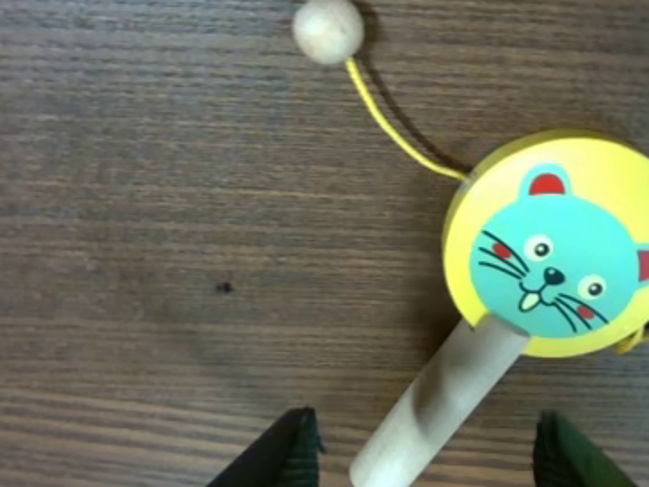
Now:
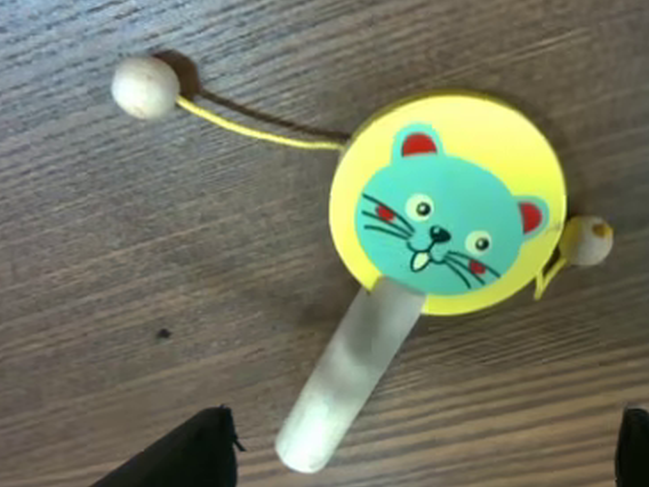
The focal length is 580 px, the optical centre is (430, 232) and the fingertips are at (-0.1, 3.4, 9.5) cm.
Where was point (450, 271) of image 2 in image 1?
[559, 313]
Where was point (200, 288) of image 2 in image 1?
[288, 255]
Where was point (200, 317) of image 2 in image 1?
[273, 283]
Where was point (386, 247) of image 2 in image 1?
[498, 285]
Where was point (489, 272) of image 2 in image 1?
[597, 318]
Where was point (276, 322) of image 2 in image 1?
[347, 314]
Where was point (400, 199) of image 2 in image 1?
[520, 238]
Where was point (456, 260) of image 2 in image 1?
[565, 303]
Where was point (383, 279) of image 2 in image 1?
[488, 317]
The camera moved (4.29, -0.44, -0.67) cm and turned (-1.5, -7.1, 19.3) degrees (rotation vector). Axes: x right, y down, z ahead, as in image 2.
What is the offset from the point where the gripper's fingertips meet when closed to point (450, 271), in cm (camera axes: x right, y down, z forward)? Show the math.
Match in image 1: (559, 313)
Lens distortion: small
Without the rotation = (559, 313) rotated by (1.5, 7.1, -19.3) degrees = (653, 240)
Shift in x = 653 - 450 = 203 px
Pixels from centre = 653 - 430 = 223 px
Depth = (focal length * move right - pixels from centre * move ahead) / shift = (580 * 4.29 - 223 * (-0.67)) / 203 = (2488.2 - (-149.41)) / 203 = 2637.61 / 203 = 13.0 cm
Right of the camera = (x - centre x) * depth / focal length = (450 - 430) * 13.0 / 580 = 0.4 cm
Down from the camera = (y - centre y) * depth / focal length = (271 - 232) * 13.0 / 580 = 0.9 cm
From the fingertips = (right, down, depth) - fingertips = (0.4, 0.9, 13.0) - (-0.1, 3.4, 9.5) = (0.5, -2.5, 3.5) cm
If I closed now, would that point be between the fingertips? no
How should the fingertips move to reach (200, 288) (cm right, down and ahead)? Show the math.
Match in image 1: (288, 255)
Lens distortion: small
Without the rotation = (288, 255) rotated by (1.5, 7.1, -19.3) degrees = (374, 273)
Shift in x = 374 - 200 = 174 px
Pixels from centre = 374 - 430 = -56 px
Depth = (focal length * move right - pixels from centre * move ahead) / shift = (580 * 4.29 - (-56) * (-0.67)) / 174 = (2488.2 - 37.52) / 174 = 2450.68 / 174 = 14.1 cm
Right of the camera = (x - centre x) * depth / focal length = (200 - 430) * 14.1 / 580 = -5.6 cm
Down from the camera = (y - centre y) * depth / focal length = (288 - 232) * 14.1 / 580 = 1.4 cm
From the fingertips = (right, down, depth) - fingertips = (-5.6, 1.4, 14.1) - (-0.1, 3.4, 9.5) = (-5.5, -2.0, 4.6) cm
If I closed now, would that point be between the fingertips? no
